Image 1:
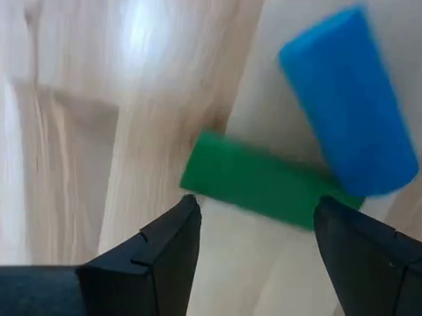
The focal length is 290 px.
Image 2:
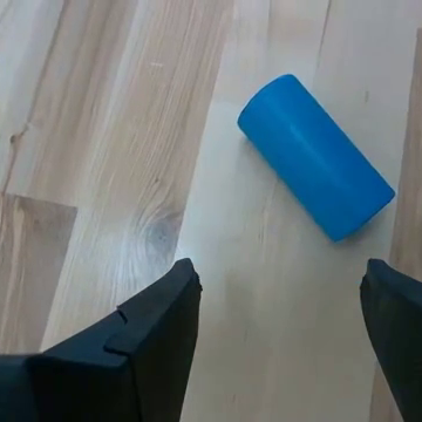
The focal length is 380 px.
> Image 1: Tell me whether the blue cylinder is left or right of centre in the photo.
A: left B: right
B
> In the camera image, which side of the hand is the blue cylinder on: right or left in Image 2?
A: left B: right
B
